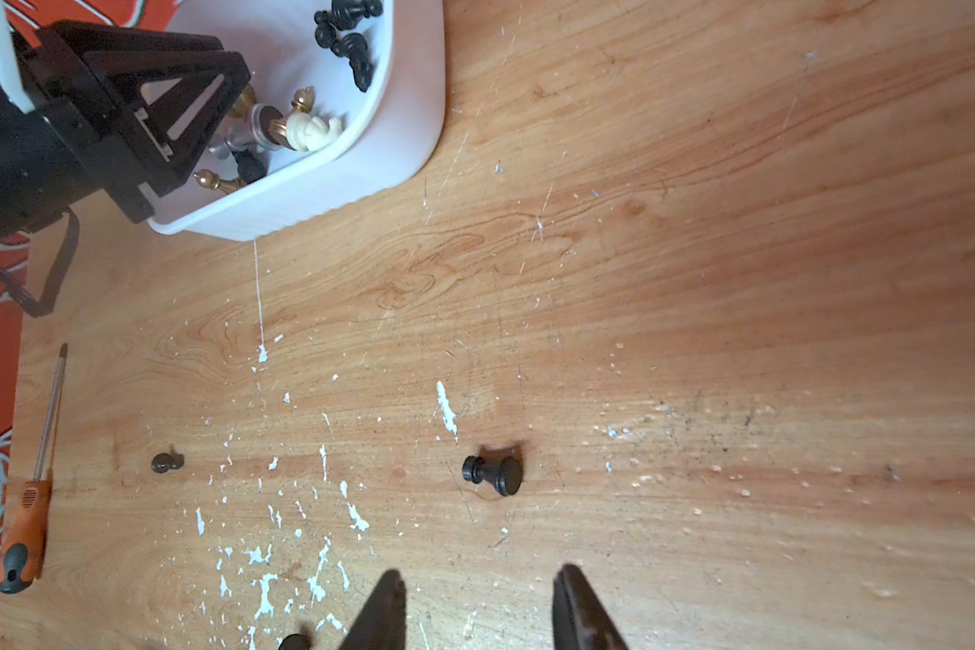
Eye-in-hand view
The straight-line distance between the gripper tips and the loose black pawn located at (493, 475) is 12.2 cm.
